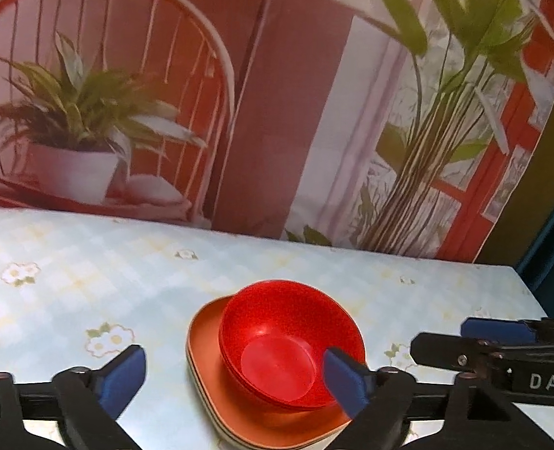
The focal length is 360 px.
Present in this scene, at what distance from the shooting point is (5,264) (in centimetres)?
30.0

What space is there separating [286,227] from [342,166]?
12.7 cm

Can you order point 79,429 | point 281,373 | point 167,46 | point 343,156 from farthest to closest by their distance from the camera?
point 343,156 → point 167,46 → point 281,373 → point 79,429

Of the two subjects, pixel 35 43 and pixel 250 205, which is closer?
pixel 35 43

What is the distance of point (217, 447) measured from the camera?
22.8 cm

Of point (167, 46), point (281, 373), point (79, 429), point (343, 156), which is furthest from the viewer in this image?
point (343, 156)

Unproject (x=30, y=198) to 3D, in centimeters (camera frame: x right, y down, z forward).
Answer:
(-35.8, -4.8, 44.1)

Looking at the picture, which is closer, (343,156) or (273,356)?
(273,356)

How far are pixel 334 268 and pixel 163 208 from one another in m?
0.25

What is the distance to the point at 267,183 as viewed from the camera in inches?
19.83

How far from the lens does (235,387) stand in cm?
26.0

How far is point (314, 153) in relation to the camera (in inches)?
18.96

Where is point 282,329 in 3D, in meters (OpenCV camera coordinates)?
(0.005, 0.090, 0.305)

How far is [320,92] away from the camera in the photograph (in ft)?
1.40

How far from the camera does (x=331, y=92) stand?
1.406 ft

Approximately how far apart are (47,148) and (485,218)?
0.71 meters

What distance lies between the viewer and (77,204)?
1.515ft

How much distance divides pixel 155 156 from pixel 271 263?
8.05 inches

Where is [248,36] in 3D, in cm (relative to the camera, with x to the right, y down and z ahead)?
(-2.7, -21.7, 37.2)

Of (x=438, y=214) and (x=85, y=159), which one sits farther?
(x=438, y=214)

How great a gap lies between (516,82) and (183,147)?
50.0 centimetres

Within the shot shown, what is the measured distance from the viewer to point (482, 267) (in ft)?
1.96

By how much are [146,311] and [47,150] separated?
0.905 feet
